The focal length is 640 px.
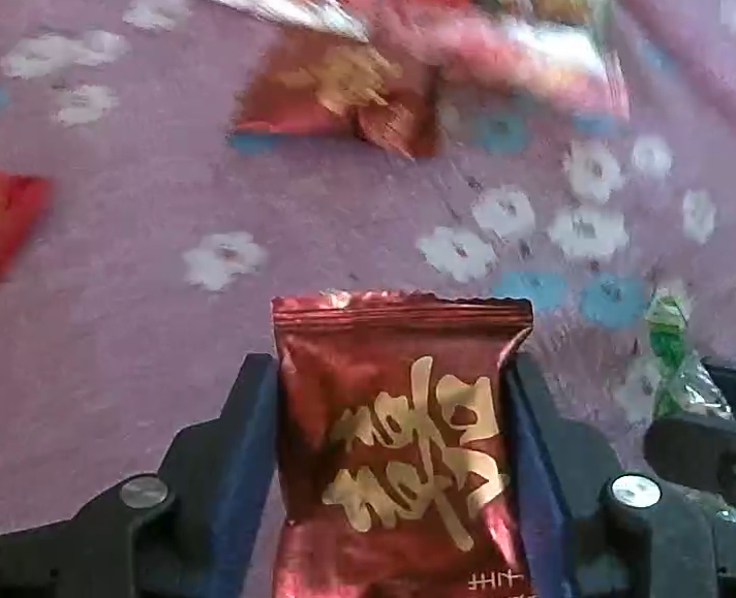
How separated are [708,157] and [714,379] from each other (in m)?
0.12

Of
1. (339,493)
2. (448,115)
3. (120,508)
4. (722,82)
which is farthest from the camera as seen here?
(722,82)

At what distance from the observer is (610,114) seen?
219mm

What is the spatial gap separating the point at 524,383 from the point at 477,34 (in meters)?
0.15

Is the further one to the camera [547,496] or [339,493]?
[339,493]

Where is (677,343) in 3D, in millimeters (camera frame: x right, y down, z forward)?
(81, 14, 154)

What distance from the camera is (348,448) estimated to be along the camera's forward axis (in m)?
0.12

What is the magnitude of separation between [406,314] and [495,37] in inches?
5.54

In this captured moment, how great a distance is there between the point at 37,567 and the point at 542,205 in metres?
0.18

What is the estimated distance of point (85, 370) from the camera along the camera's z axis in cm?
15.7

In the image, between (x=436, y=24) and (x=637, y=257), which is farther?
(x=436, y=24)

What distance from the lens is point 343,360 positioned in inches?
4.76

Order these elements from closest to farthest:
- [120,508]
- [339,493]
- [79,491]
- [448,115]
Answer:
[120,508], [339,493], [79,491], [448,115]

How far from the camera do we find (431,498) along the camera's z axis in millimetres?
111

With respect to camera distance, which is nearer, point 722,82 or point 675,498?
point 675,498

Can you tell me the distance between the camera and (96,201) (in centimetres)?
18.0

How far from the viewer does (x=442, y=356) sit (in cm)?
11.9

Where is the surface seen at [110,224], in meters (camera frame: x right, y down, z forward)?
(-0.076, -0.020, 0.177)

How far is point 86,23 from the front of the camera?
0.21 metres

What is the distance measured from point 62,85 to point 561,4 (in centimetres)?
20.0

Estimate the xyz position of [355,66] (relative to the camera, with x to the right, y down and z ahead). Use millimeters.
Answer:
(-4, -73, 193)

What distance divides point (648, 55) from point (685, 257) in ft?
0.36

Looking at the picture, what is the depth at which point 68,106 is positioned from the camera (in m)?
0.19
